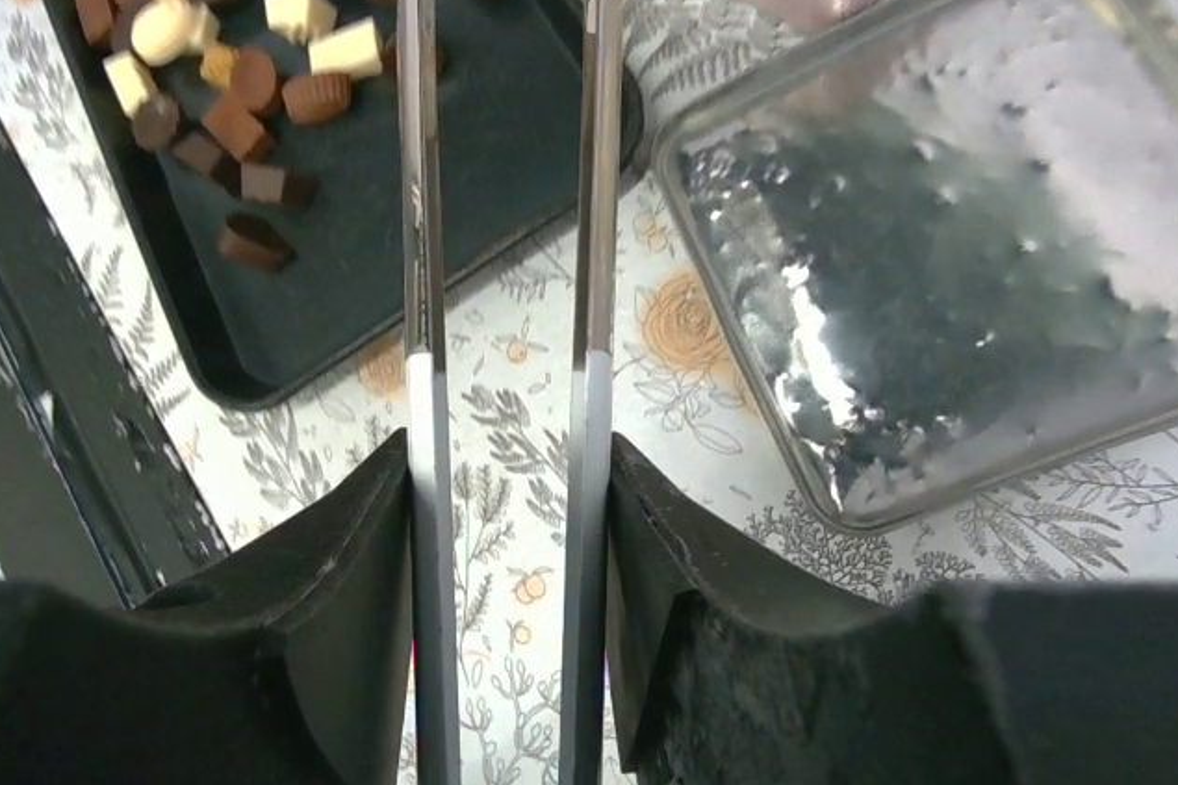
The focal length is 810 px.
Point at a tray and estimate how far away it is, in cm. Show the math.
Location: (978, 190)
Edge pixels: (887, 3), (1097, 448)
Apparent span = √((1097 − 887)² + (448 − 3)²) = 492 px
Actual span ≈ 18.9 cm
Distance = focal length × actual span ÷ apparent span = 810 × 18.9 ÷ 492 = 31.1 cm
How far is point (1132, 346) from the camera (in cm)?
27.9
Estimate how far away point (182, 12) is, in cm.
41.6
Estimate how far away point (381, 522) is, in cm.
10.0
